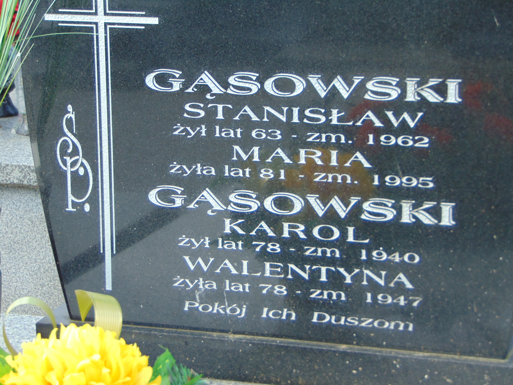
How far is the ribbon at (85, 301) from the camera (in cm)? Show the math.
Endpoints: (2, 328), (121, 310)
True size ≈ 15.8 cm
Size in pixels = √((121 − 2)² + (328 − 310)²) = 120 px
Focal length ≈ 1600 px
Depth = focal length × true size / size in pixels = 1600 × 15.8 / 120 = 210.7 cm
